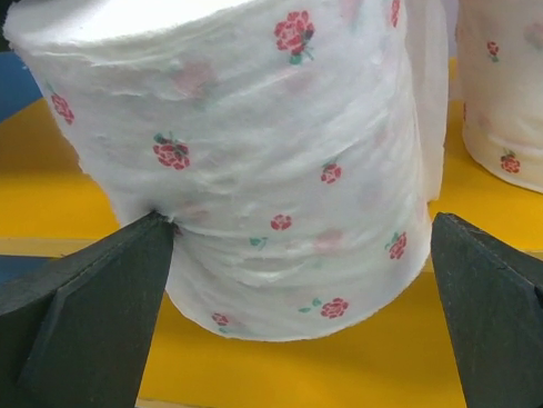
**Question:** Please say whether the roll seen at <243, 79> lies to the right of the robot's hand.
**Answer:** No.

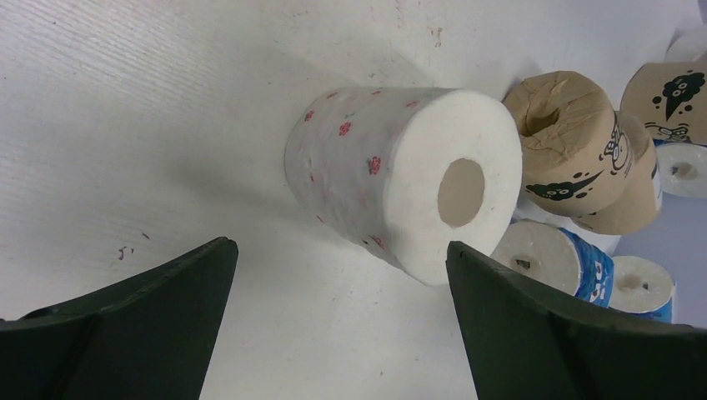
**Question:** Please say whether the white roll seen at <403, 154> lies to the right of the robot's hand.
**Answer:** Yes.

